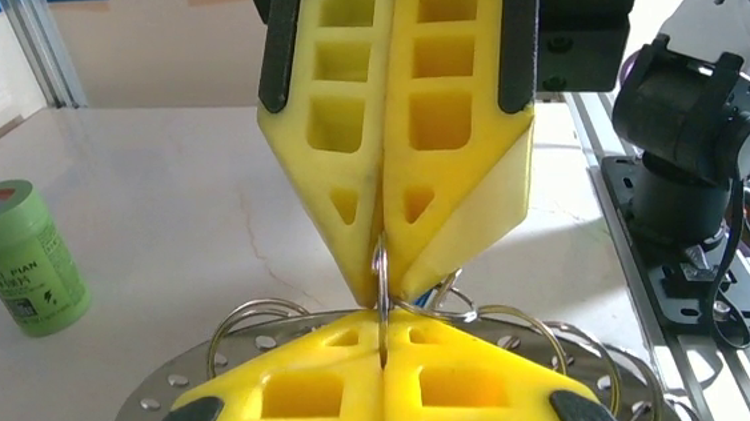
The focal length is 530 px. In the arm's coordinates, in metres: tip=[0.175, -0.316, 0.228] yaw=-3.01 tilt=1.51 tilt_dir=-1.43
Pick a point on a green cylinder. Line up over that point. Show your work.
Green cylinder: pixel (1, 221)
Spot straight below the gripper: (386, 339)
Error right in the picture ≈ -0.257 m
Error up in the picture ≈ 0.199 m
Picture right, in the arm's axes = (cos(yaw), sin(yaw)) = (cos(-3.01), sin(-3.01)) = (-0.991, -0.131)
Picture up, in the arm's axes = (-sin(yaw), cos(yaw)) = (0.131, -0.991)
Move = error right · picture right + error up · picture up = -0.257 · (-0.991, -0.131) + 0.199 · (0.131, -0.991) = (0.281, -0.164) m
New position = tip + move = (0.175, -0.316) + (0.281, -0.164) = (0.456, -0.480) m
Distance to move = √(0.281² + (-0.164)²) = 0.325 m
Already lined up (within 0.02 m)? 0.325 ≥ 0.02, so no
